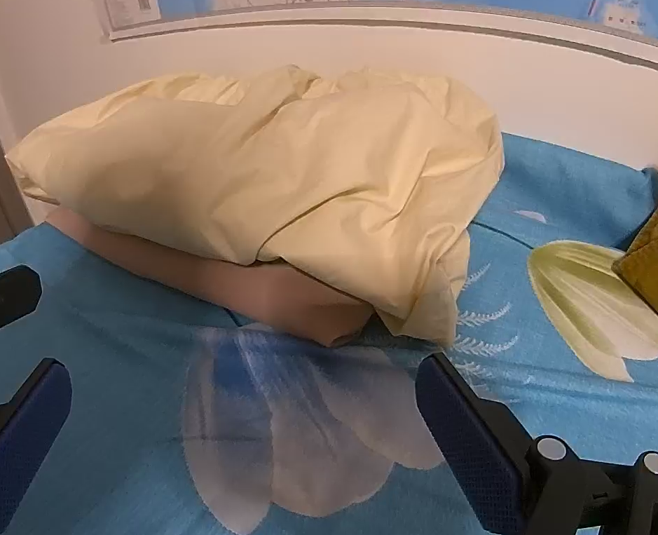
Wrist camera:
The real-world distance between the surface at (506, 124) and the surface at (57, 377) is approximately 371 millimetres.
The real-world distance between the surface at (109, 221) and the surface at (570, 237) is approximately 336 millimetres.
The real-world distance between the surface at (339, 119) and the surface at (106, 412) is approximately 207 millimetres.
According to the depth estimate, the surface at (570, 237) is 307 millimetres from the camera.
